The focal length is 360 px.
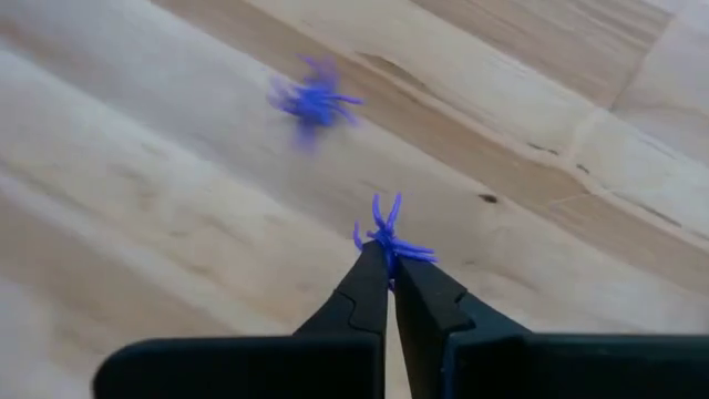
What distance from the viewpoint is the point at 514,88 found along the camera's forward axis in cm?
13.1

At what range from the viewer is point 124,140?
0.145 metres

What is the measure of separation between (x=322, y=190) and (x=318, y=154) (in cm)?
1.4

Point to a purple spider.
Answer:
(387, 235)

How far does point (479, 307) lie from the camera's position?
0.222 ft

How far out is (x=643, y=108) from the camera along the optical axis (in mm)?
128

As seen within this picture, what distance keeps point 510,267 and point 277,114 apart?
0.357 ft

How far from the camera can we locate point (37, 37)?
0.142 metres

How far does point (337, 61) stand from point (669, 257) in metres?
0.146

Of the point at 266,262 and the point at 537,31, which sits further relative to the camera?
the point at 266,262

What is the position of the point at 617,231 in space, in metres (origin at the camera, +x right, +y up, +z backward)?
(0.097, -0.012, -0.135)

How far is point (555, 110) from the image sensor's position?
131mm

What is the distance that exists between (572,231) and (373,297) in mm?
102

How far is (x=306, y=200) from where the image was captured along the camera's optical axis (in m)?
0.143

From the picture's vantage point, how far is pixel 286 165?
0.141m

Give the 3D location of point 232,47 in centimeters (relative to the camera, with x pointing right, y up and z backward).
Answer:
(-5.0, 5.8, -13.6)
